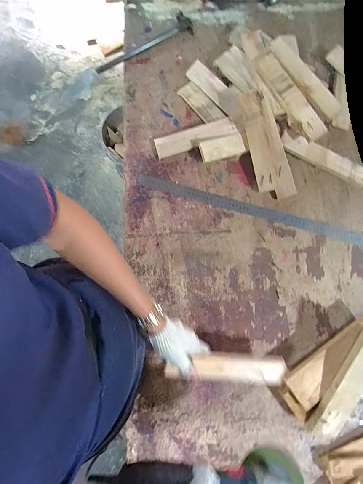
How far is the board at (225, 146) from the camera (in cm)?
64.1
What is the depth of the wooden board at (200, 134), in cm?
65.1
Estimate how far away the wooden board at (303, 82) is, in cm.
60.8
